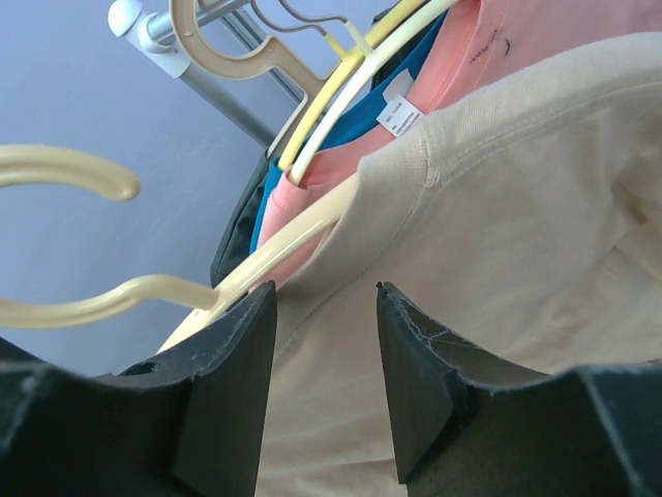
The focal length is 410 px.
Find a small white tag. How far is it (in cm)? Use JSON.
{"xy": [400, 114], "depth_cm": 30.0}
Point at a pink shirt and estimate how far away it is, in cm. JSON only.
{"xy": [490, 38], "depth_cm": 26.5}
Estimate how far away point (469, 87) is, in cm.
27.8
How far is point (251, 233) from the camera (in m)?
0.357
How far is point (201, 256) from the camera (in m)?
0.774
